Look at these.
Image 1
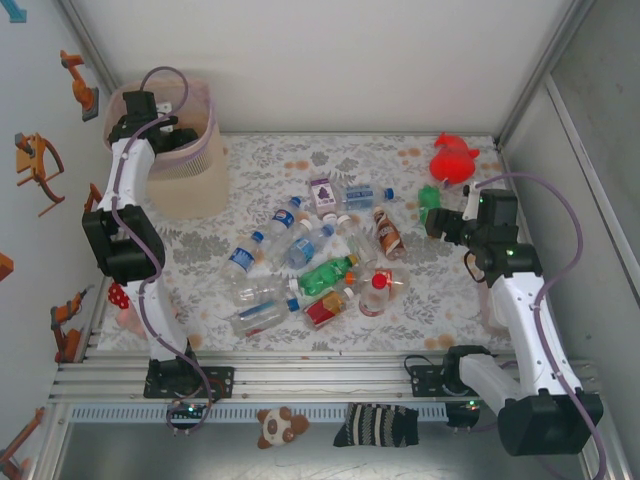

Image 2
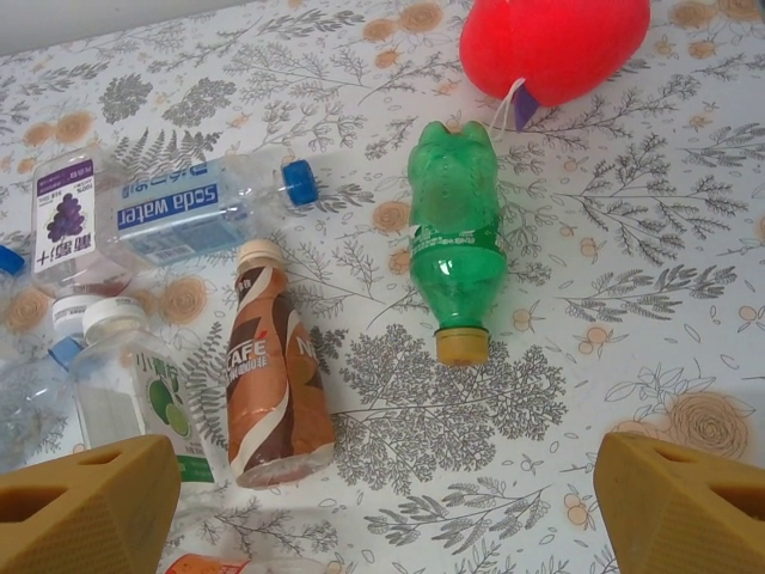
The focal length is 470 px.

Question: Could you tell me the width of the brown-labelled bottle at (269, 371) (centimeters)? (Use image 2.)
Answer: 5.4

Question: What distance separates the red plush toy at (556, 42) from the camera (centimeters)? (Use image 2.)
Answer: 29.5

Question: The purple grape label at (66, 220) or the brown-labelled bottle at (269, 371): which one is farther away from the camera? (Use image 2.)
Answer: purple grape label

